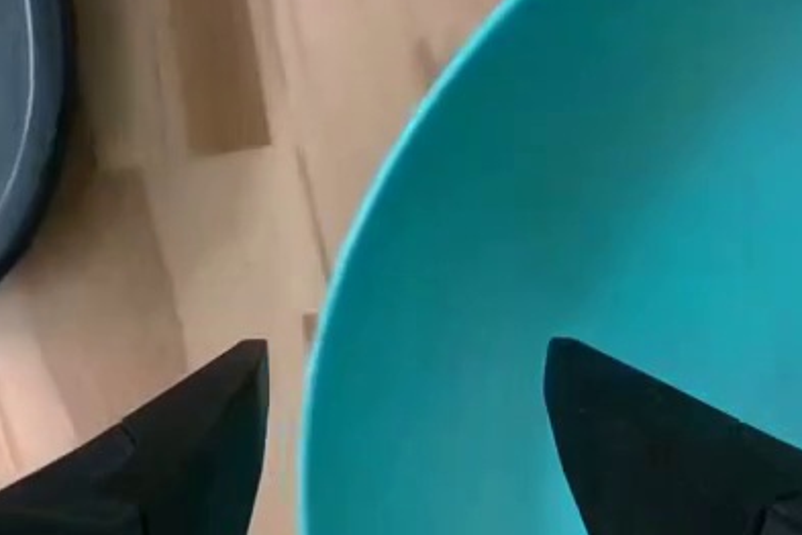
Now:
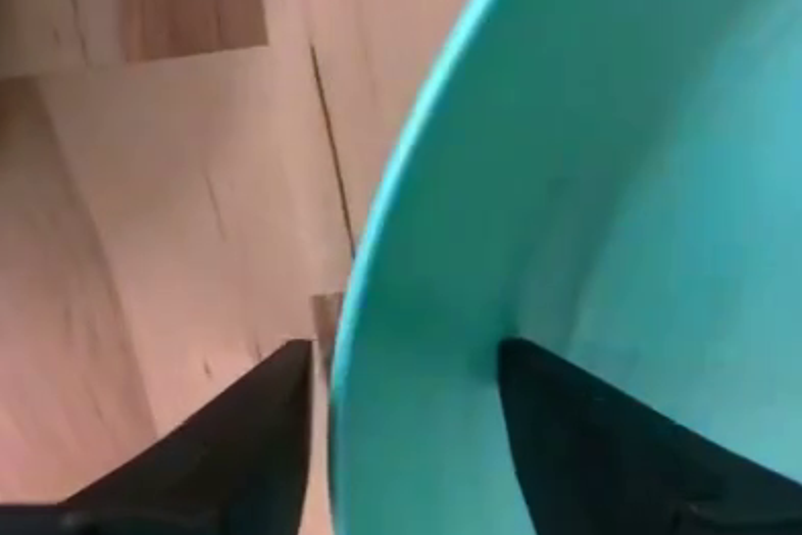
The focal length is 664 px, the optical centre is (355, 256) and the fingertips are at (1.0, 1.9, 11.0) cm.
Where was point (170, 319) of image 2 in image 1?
[211, 335]
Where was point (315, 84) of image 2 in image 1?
[299, 172]
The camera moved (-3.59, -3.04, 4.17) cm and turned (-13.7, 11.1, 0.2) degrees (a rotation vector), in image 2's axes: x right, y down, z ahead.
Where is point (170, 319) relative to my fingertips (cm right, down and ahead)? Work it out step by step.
In image 1: (211, 335)
Lens distortion: small
With the camera's turn undone = (211, 335) rotated by (13.7, -11.1, -0.2) degrees = (68, 176)
Parallax in y = 176 - 319 = -143 px
Pixels from centre = 176 - 256 = -80 px
Depth = (focal length * move down - pixels from centre * move ahead) / parallax = (664 * (-3.04) - (-80) * 4.17) / (-143) = (-2018.56 - (-333.6)) / (-143) = -1684.96 / (-143) = 11.8 cm
Right of the camera = (x - centre x) * depth / focal length = (170 - 355) * 11.8 / 664 = -3.3 cm
Down from the camera = (y - centre y) * depth / focal length = (319 - 256) * 11.8 / 664 = 1.1 cm
Offset = (right, down, depth) - fingertips = (-3.3, 1.1, 11.8) - (1.0, 1.9, 11.0) = (-4.3, -0.8, 0.8) cm
Between the fingers? maybe
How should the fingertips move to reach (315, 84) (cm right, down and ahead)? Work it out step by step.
In image 1: (299, 172)
Lens distortion: small
With the camera's turn undone = (299, 172) rotated by (13.7, -11.1, -0.2) degrees = (156, -4)
Parallax in x = 156 - 315 = -159 px
Pixels from centre = 156 - 355 = -199 px
Depth = (focal length * move right - pixels from centre * move ahead) / parallax = (664 * (-3.59) - (-199) * 4.17) / (-159) = (-2383.76 - (-829.83)) / (-159) = -1553.93 / (-159) = 9.8 cm
Right of the camera = (x - centre x) * depth / focal length = (315 - 355) * 9.8 / 664 = -0.6 cm
Down from the camera = (y - centre y) * depth / focal length = (84 - 256) * 9.8 / 664 = -2.5 cm
Offset = (right, down, depth) - fingertips = (-0.6, -2.5, 9.8) - (1.0, 1.9, 11.0) = (-1.6, -4.4, -1.2) cm
Between the fingers? no
